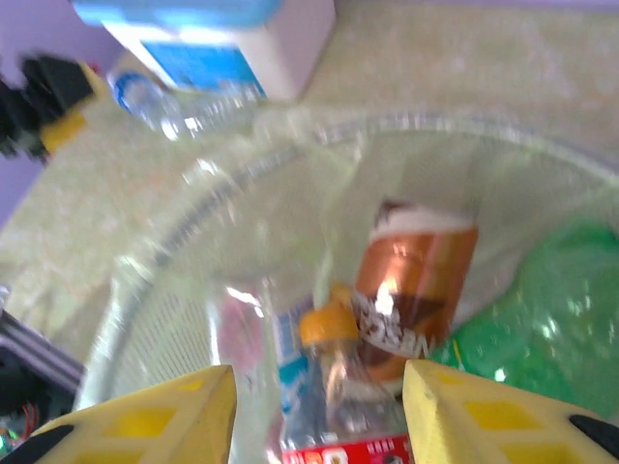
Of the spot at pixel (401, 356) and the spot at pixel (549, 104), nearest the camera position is the spot at pixel (401, 356).
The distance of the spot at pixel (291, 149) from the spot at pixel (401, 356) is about 12.0 cm.
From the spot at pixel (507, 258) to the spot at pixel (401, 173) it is 8.2 cm.
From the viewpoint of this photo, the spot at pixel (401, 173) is 20.3 cm away.
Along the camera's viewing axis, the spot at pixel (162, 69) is 60.9 cm out.
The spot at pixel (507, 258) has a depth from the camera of 21.9 cm.
